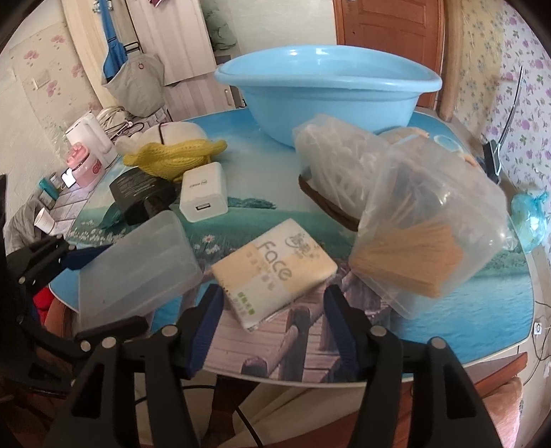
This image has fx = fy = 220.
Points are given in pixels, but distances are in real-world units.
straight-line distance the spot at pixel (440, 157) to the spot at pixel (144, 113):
1071mm
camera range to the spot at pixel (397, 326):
108mm
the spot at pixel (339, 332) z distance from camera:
84mm
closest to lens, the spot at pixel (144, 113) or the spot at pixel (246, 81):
the spot at pixel (246, 81)
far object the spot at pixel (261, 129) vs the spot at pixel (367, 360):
the spot at pixel (261, 129)
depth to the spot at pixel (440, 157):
65mm
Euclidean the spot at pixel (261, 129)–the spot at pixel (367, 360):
251mm
